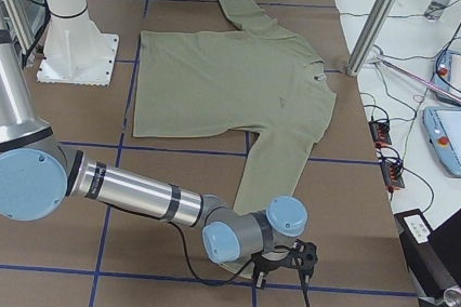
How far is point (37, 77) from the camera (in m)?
1.416
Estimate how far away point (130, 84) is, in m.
1.408
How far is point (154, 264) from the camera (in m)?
1.033
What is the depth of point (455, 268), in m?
0.953
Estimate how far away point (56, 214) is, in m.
1.117
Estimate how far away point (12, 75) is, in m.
0.592
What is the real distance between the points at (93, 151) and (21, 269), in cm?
40.4
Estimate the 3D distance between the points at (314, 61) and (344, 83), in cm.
14.1
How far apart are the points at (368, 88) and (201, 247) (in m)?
0.985
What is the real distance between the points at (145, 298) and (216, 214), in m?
0.332
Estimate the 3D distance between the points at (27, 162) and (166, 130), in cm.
73.6
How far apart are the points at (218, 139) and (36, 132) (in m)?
0.752
